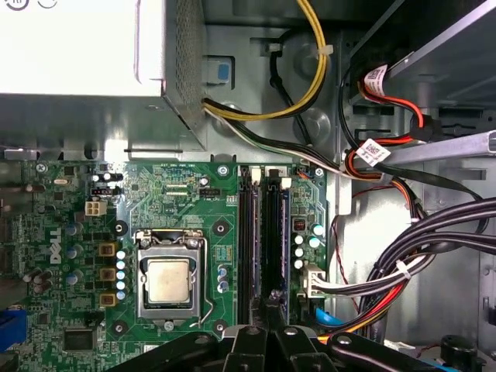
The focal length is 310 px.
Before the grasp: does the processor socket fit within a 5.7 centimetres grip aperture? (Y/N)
Y
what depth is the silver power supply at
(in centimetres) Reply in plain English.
Roughly 8.7 centimetres from the viewpoint.
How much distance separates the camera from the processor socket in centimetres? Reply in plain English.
22.5 centimetres from the camera.
